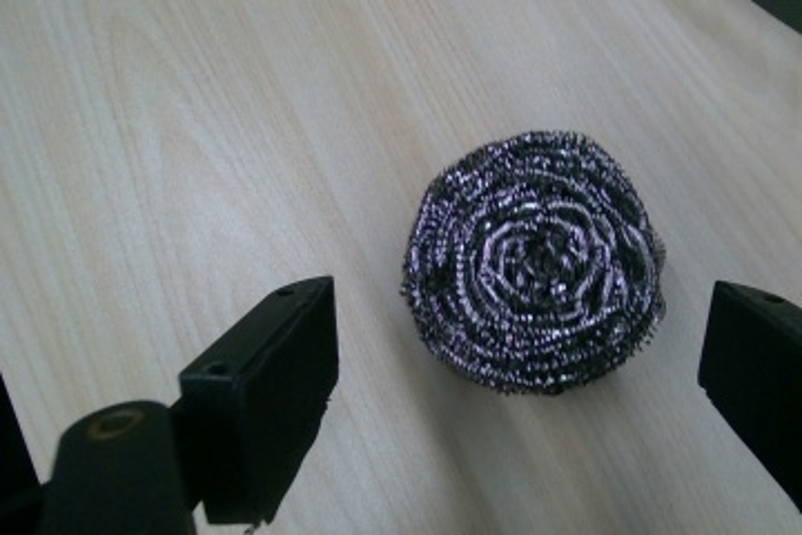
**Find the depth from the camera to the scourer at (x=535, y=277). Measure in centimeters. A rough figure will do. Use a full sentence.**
The scourer at (x=535, y=277) has a depth from the camera of 10 centimeters.

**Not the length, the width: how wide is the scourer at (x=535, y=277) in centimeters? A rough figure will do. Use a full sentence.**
The physical width of the scourer at (x=535, y=277) comes out to 5 centimeters.

